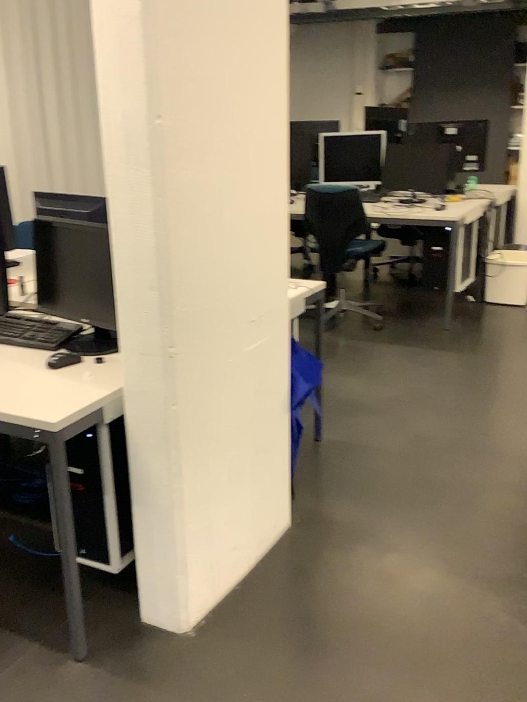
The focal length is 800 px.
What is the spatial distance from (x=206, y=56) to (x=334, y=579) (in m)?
1.63

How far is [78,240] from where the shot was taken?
2542 mm

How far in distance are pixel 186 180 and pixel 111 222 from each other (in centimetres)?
22

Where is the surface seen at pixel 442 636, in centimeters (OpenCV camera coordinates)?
(52, 82, 230)

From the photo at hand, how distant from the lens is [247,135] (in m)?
2.24

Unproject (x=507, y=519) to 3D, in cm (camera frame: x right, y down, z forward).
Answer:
(88, 61, 292)

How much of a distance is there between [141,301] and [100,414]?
340mm

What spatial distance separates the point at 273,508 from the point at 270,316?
26.9 inches

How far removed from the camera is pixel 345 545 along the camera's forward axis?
277cm

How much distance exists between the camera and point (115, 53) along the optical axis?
6.06 feet

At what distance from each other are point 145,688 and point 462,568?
1119 mm

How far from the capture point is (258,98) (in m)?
2.25

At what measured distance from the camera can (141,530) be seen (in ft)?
7.53

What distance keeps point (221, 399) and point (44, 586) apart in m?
0.88

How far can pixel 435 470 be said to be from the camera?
10.9ft

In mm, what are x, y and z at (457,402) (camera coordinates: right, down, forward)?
(968, 259, 4006)

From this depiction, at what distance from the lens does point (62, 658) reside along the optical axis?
2.20m

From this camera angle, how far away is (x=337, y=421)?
382cm
